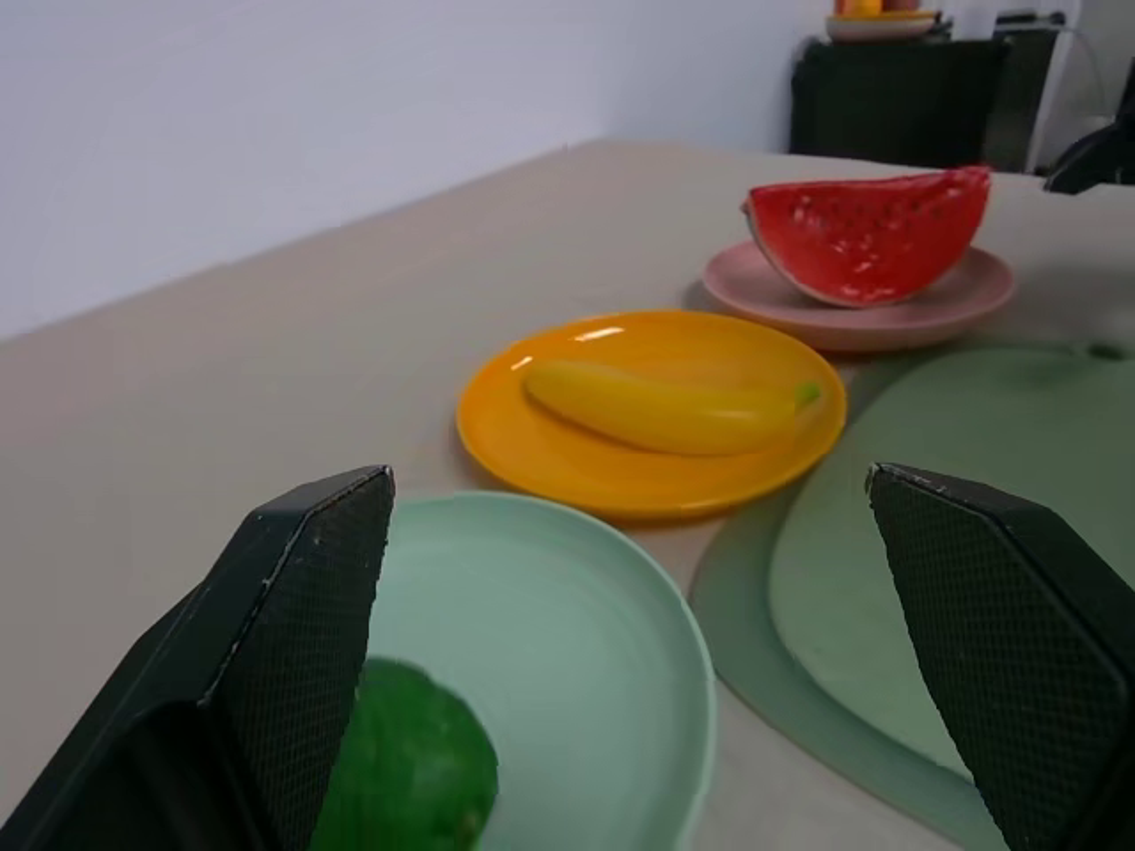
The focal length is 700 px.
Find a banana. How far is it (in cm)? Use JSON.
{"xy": [641, 412], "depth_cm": 33.5}
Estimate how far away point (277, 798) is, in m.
0.064
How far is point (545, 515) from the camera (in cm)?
28.0
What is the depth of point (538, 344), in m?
0.411
